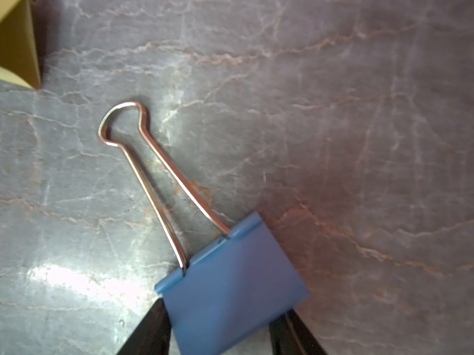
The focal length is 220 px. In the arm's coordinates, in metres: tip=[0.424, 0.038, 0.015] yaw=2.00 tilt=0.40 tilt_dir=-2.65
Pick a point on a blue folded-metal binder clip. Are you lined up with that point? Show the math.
Blue folded-metal binder clip: at (239, 285)
Going straight down, the gripper lands at: (218, 311)
Gap right in the picture ≈ 0.007 m
Gap up in the picture ≈ 0.016 m
Picture right, in the arm's axes = (cos(yaw), sin(yaw)) = (cos(2.00), sin(2.00)) = (-0.416, 0.909)
Picture up, in the arm's axes = (-sin(yaw), cos(yaw)) = (-0.909, -0.416)
Move = gap right × picture right + gap up × picture up = 0.007 × (-0.416, 0.909) + 0.016 × (-0.909, -0.416) = (-0.017, 0.000) m
New position = tip + move = (0.424, 0.038) + (-0.017, 0.000) = (0.407, 0.038) m
Length of the move = √((-0.017)² + 0.000²) = 0.017 m
Lined up (within 0.02 m)? 0.017 < 0.02, so yes
